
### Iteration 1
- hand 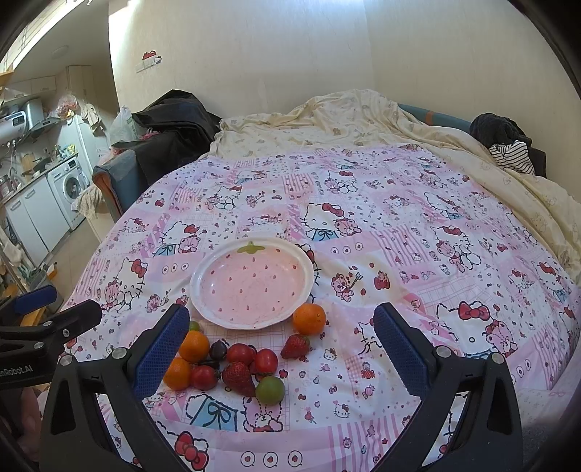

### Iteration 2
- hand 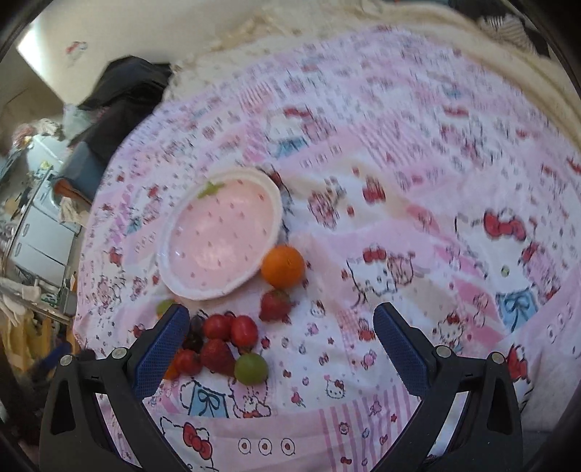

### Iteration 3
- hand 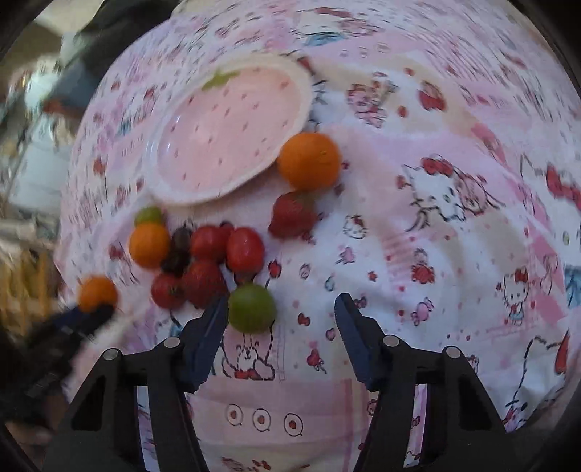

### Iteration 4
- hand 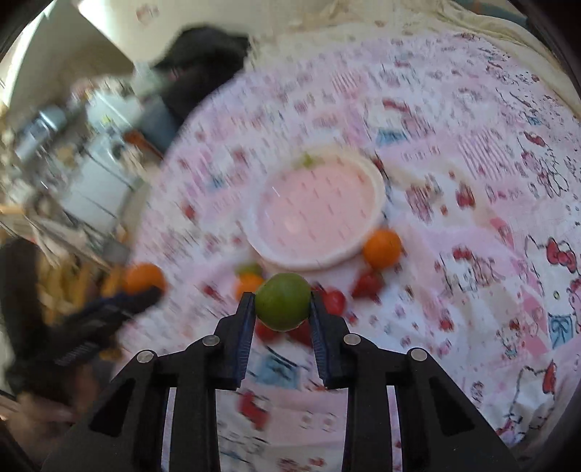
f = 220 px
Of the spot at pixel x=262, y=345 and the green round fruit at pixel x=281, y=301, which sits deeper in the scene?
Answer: The spot at pixel x=262, y=345.
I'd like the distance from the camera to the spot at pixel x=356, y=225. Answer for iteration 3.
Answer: 142 millimetres.
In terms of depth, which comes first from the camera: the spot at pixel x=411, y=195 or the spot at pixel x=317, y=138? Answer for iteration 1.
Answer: The spot at pixel x=411, y=195.
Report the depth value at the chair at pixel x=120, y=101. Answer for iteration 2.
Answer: 685 millimetres.
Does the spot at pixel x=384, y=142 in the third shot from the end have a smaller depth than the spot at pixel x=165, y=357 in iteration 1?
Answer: No.
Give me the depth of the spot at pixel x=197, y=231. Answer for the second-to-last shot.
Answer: 169 millimetres.
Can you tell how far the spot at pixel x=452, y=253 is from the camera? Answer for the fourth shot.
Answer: 179 millimetres.
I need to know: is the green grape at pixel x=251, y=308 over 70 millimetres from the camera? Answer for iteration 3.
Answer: Yes.
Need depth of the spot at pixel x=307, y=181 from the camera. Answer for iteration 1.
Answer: 601 millimetres.
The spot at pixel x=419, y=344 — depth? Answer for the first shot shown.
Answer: 70 millimetres.
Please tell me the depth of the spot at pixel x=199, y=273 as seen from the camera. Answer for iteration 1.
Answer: 359 millimetres.
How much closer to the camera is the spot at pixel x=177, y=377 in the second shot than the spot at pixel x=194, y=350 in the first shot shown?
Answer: 32 millimetres.
